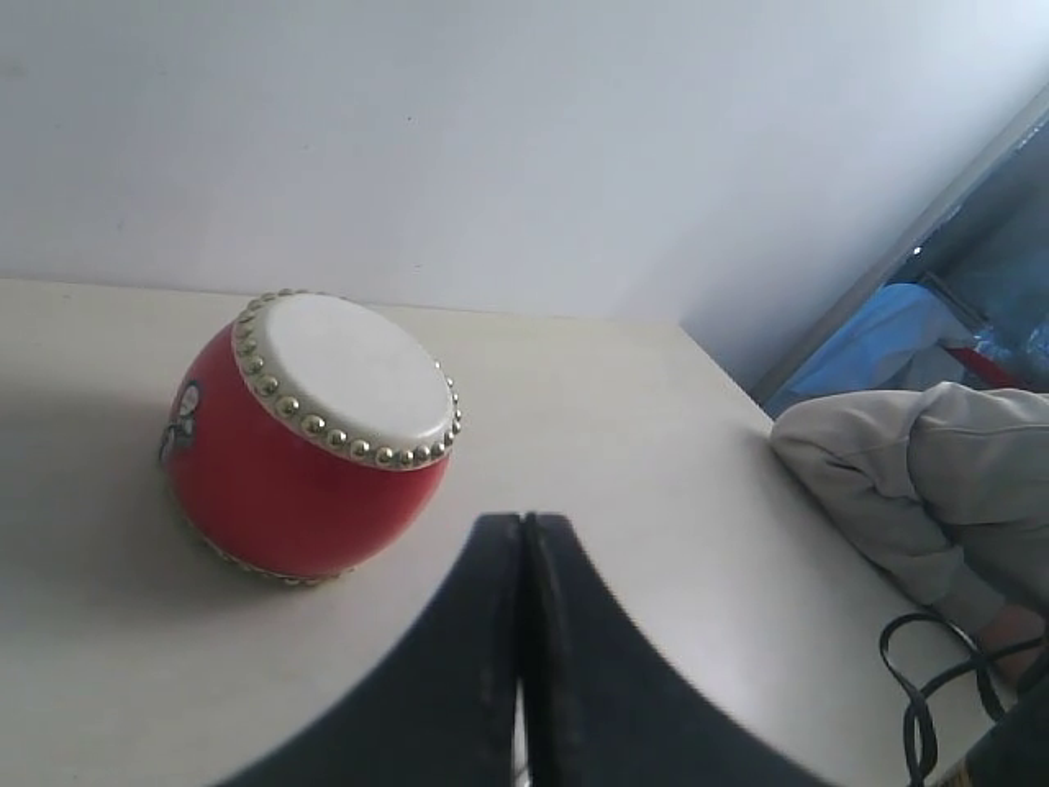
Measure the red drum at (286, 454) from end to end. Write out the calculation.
True size ≈ 14.7 cm
Edges: (204, 537), (407, 334)
Size in the image = √((407 − 204)² + (537 − 334)²) = 287 px
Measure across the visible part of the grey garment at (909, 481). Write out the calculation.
True size ≈ 21.6 cm
Edges: (909, 392), (909, 594)
Size in the image = 594 − 392 = 202 px
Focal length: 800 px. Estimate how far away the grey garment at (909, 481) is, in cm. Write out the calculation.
Depth = focal length × true size / size in the image = 800 × 21.6 / 202 = 85.5 cm
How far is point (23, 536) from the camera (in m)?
0.353
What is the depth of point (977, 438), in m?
0.819
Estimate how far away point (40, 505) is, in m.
0.369
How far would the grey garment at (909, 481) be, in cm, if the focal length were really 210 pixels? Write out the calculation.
Depth = focal length × true size / size in the image = 210 × 21.6 / 202 = 22.5 cm
